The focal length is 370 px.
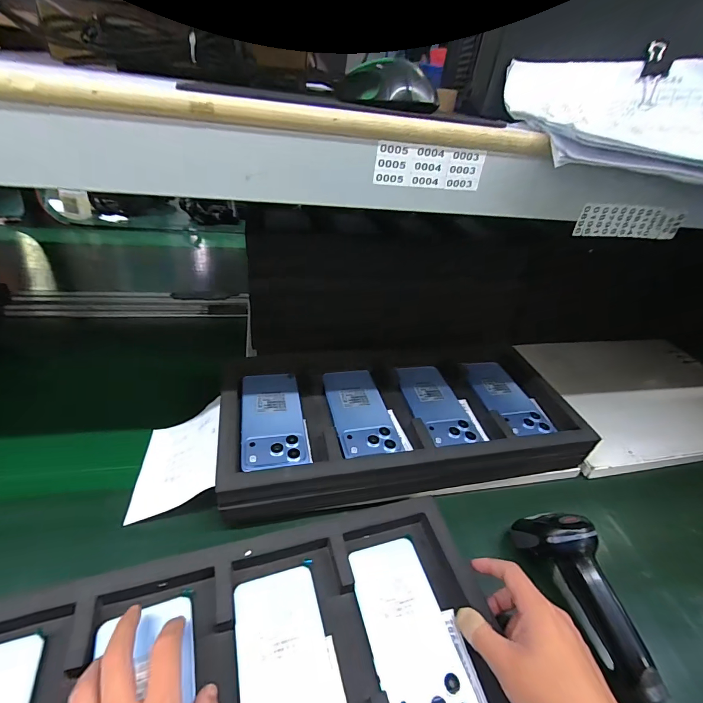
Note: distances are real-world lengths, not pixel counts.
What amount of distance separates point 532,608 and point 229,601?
26.6cm

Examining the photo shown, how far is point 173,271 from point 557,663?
4.189 feet

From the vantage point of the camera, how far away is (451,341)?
23.11 inches

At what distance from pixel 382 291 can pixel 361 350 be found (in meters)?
0.10

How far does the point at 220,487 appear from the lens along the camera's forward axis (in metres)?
0.36

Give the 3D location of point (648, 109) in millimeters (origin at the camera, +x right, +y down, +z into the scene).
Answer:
(303, -247, 377)

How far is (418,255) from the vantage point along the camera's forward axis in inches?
22.51

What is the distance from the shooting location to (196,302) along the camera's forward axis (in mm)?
765

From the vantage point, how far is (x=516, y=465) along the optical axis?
1.524ft

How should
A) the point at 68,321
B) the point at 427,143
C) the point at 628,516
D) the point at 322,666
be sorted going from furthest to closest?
the point at 68,321 > the point at 628,516 > the point at 322,666 > the point at 427,143

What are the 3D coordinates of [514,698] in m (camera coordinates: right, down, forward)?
(0.128, 0.273, 0.291)

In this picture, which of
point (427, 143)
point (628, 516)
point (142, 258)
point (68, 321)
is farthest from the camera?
point (142, 258)

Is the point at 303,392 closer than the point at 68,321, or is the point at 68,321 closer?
the point at 303,392

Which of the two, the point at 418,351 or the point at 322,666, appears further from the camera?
the point at 418,351

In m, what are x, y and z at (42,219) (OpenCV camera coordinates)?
(-0.819, -0.351, 0.979)

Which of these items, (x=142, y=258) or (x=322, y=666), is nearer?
(x=322, y=666)

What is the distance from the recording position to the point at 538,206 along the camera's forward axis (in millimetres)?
332

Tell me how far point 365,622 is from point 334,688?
0.05 meters

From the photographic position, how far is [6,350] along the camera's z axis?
53.9cm

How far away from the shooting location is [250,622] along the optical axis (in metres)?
0.33

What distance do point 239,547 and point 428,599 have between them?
194 millimetres

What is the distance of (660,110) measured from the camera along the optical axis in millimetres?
374

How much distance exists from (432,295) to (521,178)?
0.28m
